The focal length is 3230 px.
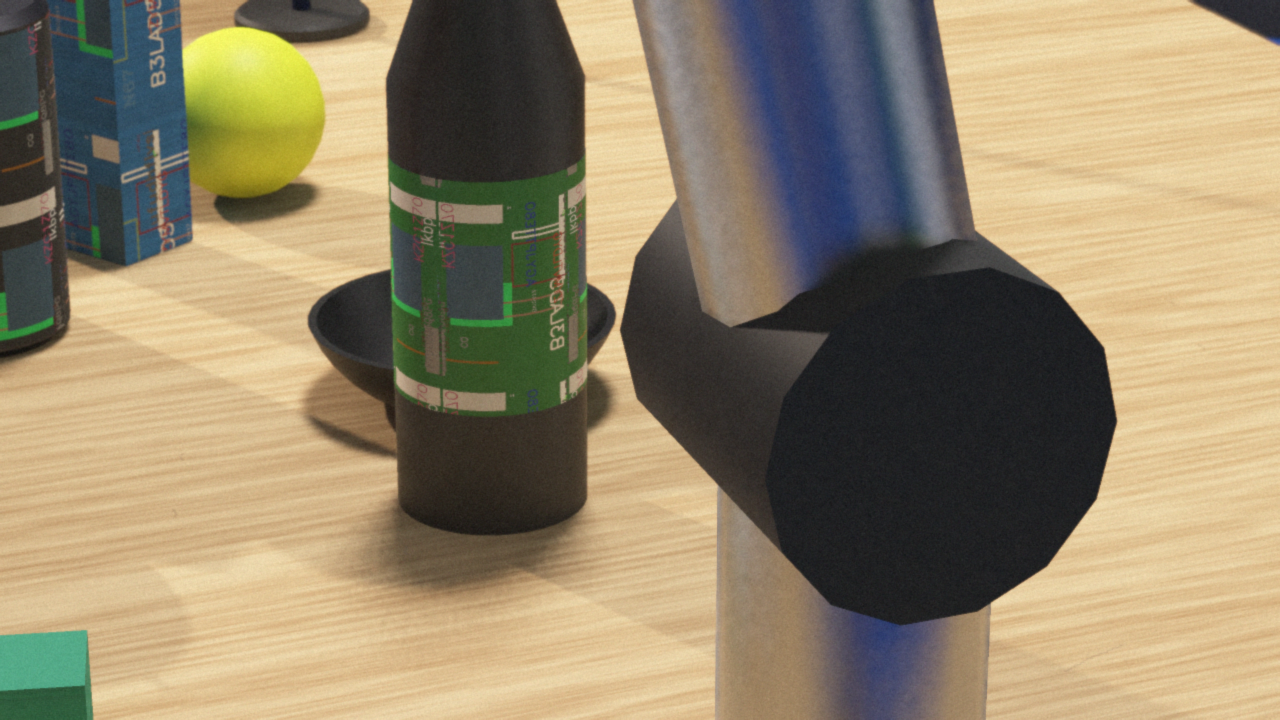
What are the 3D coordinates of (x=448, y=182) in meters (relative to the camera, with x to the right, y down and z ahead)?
(-0.056, -0.052, 0.952)

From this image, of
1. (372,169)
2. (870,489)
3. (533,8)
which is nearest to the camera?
(870,489)

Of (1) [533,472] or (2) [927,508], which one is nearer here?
(2) [927,508]

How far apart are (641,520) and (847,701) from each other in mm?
296

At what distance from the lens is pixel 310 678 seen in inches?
35.71

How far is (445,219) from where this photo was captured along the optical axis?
3.138 feet

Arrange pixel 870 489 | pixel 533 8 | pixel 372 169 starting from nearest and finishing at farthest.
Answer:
pixel 870 489 → pixel 533 8 → pixel 372 169

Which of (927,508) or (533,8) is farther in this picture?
(533,8)

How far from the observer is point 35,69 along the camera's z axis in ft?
3.606

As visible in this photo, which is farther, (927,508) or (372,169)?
(372,169)

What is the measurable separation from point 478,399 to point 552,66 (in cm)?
10.4

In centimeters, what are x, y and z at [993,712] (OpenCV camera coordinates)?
(9.7, 9.7, 88.9)

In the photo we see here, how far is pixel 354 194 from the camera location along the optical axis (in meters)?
1.286

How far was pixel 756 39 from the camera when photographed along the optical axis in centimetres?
64.8

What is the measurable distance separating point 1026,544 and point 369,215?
1.993ft

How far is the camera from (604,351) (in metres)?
1.133

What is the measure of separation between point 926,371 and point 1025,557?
5.3cm

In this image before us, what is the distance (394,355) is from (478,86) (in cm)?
10.0

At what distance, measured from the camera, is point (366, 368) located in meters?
1.050

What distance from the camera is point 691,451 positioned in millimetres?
716

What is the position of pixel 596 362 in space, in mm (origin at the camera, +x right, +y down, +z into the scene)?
(-15, 1, 1123)

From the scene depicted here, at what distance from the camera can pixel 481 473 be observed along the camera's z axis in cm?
98.6

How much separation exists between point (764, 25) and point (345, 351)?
0.471 metres
